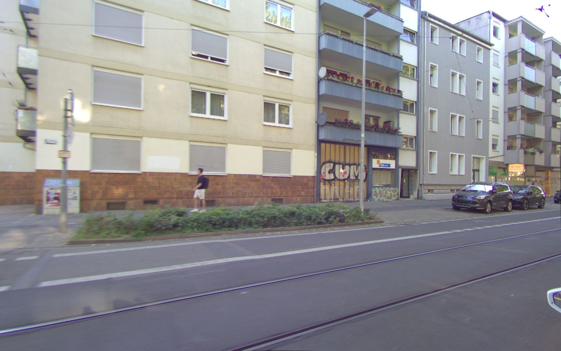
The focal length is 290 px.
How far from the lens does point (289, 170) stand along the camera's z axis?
1708 centimetres

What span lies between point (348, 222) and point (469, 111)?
2289 centimetres

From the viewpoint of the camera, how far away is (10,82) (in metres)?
15.3

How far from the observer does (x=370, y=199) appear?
742 inches

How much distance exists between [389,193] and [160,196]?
51.9ft

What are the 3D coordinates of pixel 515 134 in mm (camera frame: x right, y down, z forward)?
(23477, -4148, 28992)

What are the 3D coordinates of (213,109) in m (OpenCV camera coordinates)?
(-3.63, -3.47, 15.17)

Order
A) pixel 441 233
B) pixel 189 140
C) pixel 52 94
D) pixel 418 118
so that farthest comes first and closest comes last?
pixel 418 118 → pixel 189 140 → pixel 52 94 → pixel 441 233

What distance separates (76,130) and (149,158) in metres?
2.90

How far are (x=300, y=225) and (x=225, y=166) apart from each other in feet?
21.4

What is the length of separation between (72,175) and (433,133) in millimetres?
24575

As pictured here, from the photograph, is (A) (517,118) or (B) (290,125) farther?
(A) (517,118)

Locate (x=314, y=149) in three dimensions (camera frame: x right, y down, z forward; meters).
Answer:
(1.94, -1.63, 17.72)

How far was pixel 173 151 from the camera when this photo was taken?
13.7m

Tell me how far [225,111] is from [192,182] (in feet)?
13.0

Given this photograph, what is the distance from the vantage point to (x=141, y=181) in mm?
13010

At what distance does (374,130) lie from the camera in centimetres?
1981

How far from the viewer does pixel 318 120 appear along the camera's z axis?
1756 cm

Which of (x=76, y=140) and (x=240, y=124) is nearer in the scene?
(x=76, y=140)

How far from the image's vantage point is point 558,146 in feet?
125

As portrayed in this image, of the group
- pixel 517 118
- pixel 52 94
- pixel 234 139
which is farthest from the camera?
pixel 517 118

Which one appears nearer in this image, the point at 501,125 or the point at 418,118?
the point at 418,118

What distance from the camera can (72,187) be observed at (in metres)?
11.4
